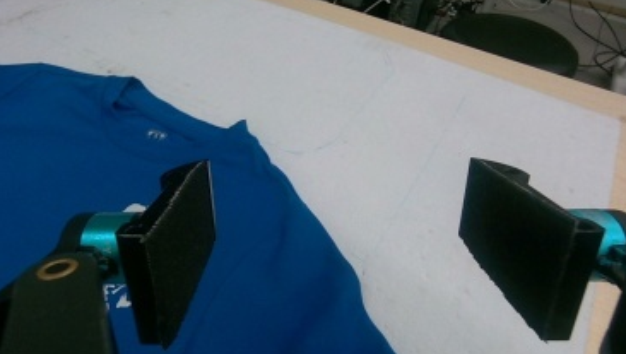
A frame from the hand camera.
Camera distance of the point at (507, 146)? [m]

0.305m.

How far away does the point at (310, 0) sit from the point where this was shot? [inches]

18.8in.

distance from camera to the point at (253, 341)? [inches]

7.5in.

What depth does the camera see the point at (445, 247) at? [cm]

24.0cm.

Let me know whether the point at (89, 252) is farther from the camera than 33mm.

Yes.

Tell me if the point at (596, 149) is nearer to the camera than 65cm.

Yes.

